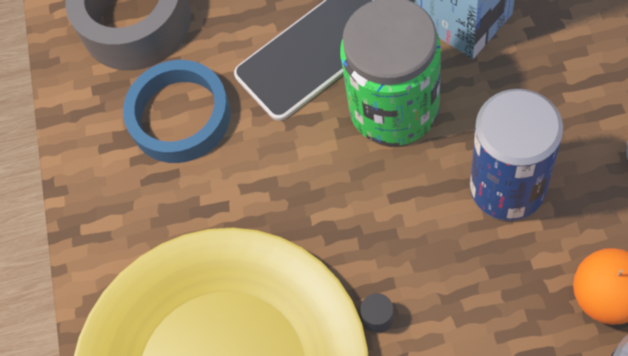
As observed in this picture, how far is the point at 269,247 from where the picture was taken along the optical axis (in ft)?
2.693

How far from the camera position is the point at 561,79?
87.7cm

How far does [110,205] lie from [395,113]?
277 mm

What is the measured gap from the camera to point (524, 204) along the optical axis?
791 mm

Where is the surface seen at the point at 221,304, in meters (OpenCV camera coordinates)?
(-0.079, 0.109, 0.819)

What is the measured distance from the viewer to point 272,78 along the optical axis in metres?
0.902

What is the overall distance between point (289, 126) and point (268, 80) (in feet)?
0.166

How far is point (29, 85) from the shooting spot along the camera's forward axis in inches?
76.00

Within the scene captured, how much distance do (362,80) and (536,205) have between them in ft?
0.607

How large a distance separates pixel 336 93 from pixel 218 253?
19.1 cm

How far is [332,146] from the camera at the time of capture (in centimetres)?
87.5

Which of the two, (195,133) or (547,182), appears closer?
(547,182)

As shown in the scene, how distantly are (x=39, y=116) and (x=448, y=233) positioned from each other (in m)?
0.410

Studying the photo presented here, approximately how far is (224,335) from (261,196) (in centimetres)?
13.2

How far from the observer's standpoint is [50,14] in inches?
38.25

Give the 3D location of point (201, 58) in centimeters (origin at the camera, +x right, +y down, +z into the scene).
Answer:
(-11.0, -11.6, 92.9)

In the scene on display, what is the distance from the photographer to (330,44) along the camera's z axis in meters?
0.911

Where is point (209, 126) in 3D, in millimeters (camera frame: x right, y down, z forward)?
(-96, -47, 870)

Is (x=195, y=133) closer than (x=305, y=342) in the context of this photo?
No

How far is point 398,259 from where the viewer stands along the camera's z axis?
2.700 feet
